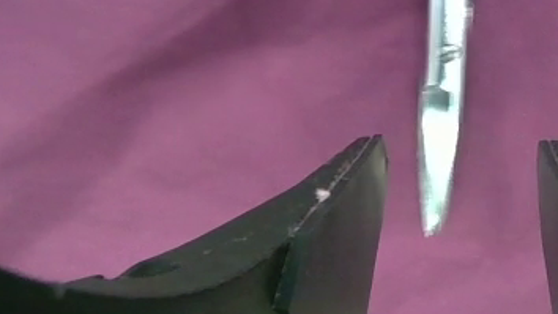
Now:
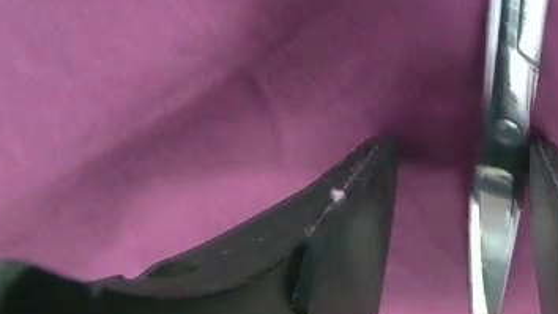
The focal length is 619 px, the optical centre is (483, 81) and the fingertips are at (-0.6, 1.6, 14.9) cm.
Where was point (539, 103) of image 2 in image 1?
[472, 29]
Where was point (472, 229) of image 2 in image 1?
[419, 143]
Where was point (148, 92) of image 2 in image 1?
[166, 14]
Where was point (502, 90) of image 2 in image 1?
[443, 22]
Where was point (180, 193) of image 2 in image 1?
[180, 115]
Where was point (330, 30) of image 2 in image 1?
out of view
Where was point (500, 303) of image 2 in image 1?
[447, 202]
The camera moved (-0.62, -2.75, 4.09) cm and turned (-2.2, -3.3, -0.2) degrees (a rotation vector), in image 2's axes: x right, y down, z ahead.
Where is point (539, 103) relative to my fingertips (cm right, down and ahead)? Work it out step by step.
Same point in image 1: (472, 29)
Lens distortion: small
With the camera's turn undone = (472, 29) rotated by (2.2, 3.3, 0.2) degrees = (508, 5)
Parallax in y = 5 - 103 = -98 px
Pixels from centre = 5 - 81 = -76 px
Depth = (focal length · move down - pixels from centre · move ahead) / parallax = (619 · (-2.75) - (-76) · 4.09) / (-98) = (-1702.25 - (-310.84)) / (-98) = -1391.41 / (-98) = 14.2 cm
Right of the camera = (x - centre x) · depth / focal length = (539 - 483) · 14.2 / 619 = 1.3 cm
Down from the camera = (y - centre y) · depth / focal length = (103 - 81) · 14.2 / 619 = 0.5 cm
Offset = (right, down, depth) - fingertips = (1.3, 0.5, 14.2) - (-0.6, 1.6, 14.9) = (1.9, -1.1, -0.7) cm
Between the fingers? maybe
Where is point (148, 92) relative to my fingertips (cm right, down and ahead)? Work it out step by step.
Same point in image 1: (166, 14)
Lens distortion: small
With the camera's turn undone = (166, 14) rotated by (2.2, 3.3, 0.2) degrees = (209, -9)
Parallax in y = -9 - 92 = -101 px
Pixels from centre = -9 - 81 = -90 px
Depth = (focal length · move down - pixels from centre · move ahead) / parallax = (619 · (-2.75) - (-90) · 4.09) / (-101) = (-1702.25 - (-368.1)) / (-101) = -1334.15 / (-101) = 13.2 cm
Right of the camera = (x - centre x) · depth / focal length = (148 - 483) · 13.2 / 619 = -7.1 cm
Down from the camera = (y - centre y) · depth / focal length = (92 - 81) · 13.2 / 619 = 0.2 cm
Offset = (right, down, depth) - fingertips = (-7.1, 0.2, 13.2) - (-0.6, 1.6, 14.9) = (-6.5, -1.4, -1.7) cm
Between the fingers? no
